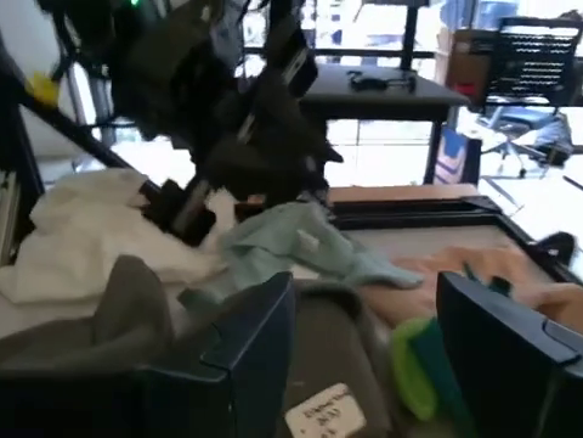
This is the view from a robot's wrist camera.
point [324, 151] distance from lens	25 cm
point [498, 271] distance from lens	49 cm
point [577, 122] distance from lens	330 cm
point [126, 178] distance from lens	58 cm
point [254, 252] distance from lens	50 cm
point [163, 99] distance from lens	25 cm
